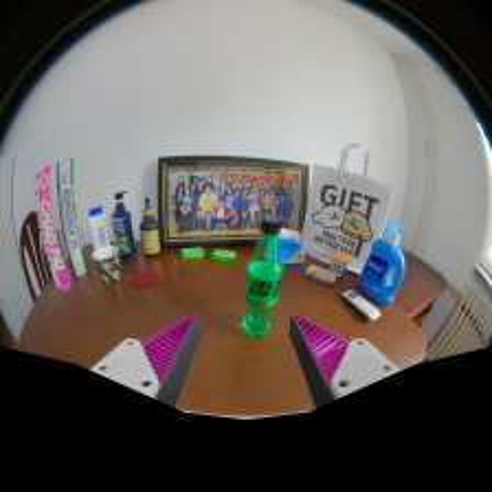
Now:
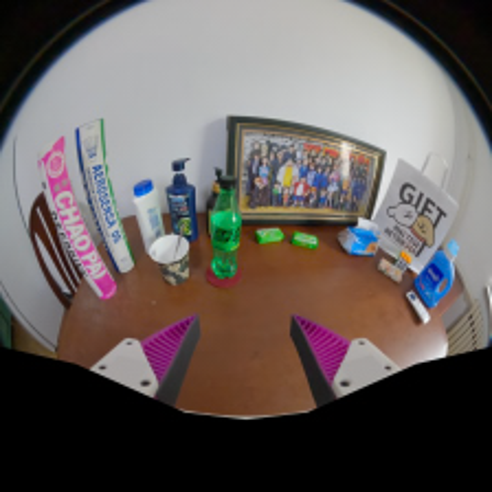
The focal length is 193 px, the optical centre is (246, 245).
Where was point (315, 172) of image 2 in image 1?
[233, 196]
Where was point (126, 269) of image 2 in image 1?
[80, 273]
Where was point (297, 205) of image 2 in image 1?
[221, 227]
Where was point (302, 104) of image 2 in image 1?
[219, 139]
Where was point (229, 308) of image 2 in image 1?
[140, 300]
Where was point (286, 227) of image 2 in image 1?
[210, 247]
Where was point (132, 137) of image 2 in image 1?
[96, 177]
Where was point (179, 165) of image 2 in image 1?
[119, 196]
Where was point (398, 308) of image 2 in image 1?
[329, 307]
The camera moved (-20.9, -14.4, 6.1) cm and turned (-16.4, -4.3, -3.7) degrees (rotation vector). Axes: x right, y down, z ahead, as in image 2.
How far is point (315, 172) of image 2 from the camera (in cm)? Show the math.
In image 1: (233, 196)
Lens distortion: too large to triangulate
Estimated depth ~ 58.5 cm
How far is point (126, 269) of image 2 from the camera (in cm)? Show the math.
In image 1: (80, 273)
Lens distortion: too large to triangulate
Estimated depth ~ 44.9 cm
